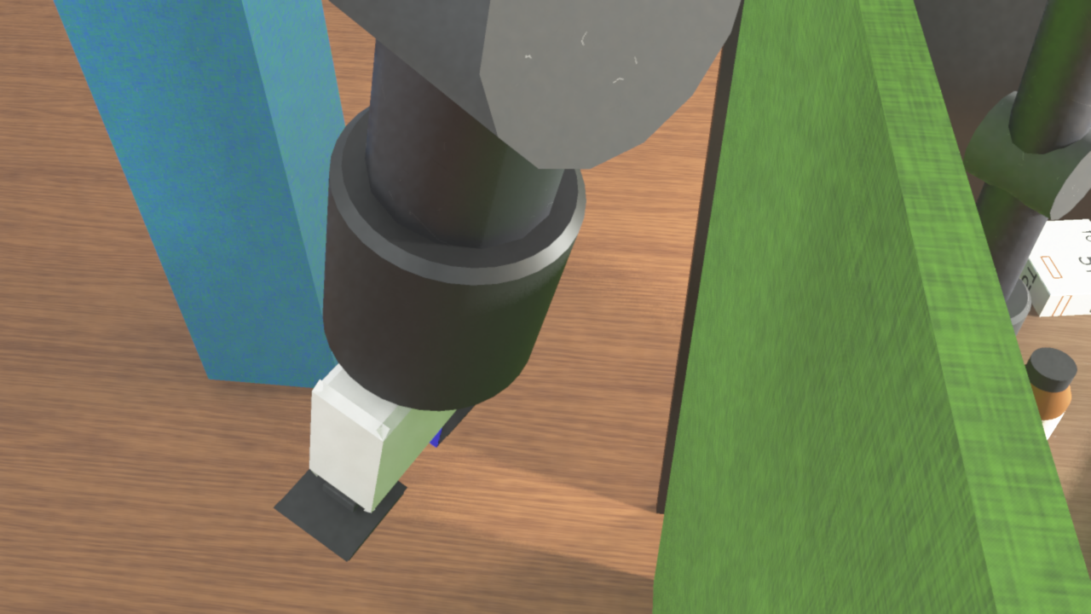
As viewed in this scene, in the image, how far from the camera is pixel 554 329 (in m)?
1.82

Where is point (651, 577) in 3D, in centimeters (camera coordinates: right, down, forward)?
(16.2, 41.4, 146.6)

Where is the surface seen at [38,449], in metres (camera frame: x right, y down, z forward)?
(-0.867, 0.244, 1.637)

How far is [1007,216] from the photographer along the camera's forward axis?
0.70 metres

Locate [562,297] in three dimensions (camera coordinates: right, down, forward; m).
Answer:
(0.033, -0.019, 1.881)

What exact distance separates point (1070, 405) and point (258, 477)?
124.7 cm

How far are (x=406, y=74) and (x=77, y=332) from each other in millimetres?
1841

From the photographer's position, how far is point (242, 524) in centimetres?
153.4

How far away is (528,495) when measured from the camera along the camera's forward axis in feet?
5.15

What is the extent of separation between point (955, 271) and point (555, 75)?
0.14 metres

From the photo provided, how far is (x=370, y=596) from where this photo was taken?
144.7cm

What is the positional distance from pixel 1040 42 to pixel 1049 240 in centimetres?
27.9

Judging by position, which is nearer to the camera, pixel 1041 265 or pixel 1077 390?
pixel 1077 390

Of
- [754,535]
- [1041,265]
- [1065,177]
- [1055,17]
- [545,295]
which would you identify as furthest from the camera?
[1041,265]

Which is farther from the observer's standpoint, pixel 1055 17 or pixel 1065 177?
pixel 1065 177

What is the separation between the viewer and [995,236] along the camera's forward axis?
0.72m

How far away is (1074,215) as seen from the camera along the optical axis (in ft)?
3.37

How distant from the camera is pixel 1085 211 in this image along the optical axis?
1022 millimetres

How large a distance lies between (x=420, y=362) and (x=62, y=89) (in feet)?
8.16

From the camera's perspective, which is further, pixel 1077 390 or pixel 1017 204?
pixel 1077 390

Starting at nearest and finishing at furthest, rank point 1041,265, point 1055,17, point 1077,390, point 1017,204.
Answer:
point 1055,17 → point 1017,204 → point 1077,390 → point 1041,265

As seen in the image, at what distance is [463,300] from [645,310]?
1627 mm

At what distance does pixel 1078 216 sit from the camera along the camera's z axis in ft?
3.37
